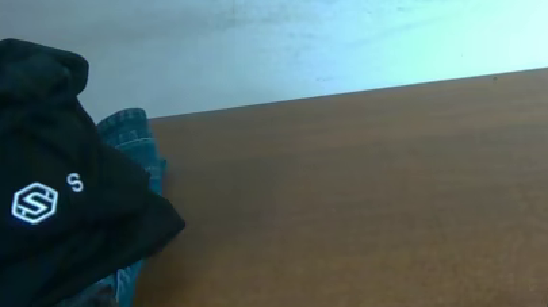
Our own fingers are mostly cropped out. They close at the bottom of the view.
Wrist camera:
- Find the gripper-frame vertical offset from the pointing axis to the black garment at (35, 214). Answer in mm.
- down by 70 mm
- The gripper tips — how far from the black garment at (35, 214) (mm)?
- 229 mm
